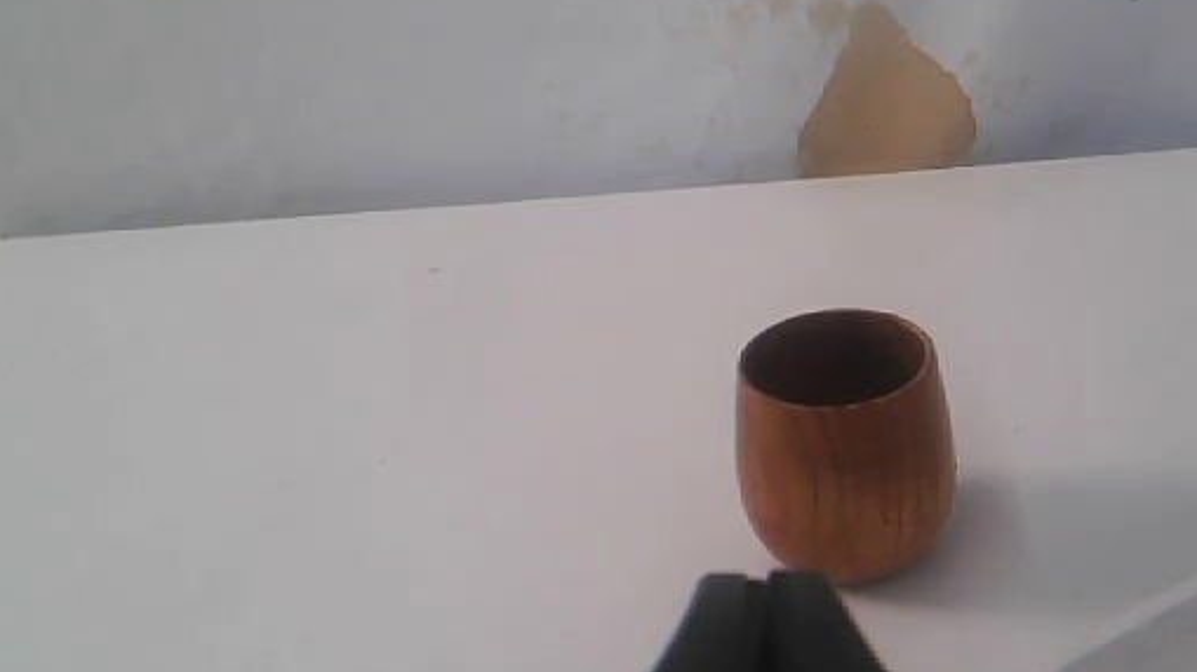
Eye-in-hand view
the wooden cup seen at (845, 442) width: 7.1 centimetres
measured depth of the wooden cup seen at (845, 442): 35.9 centimetres
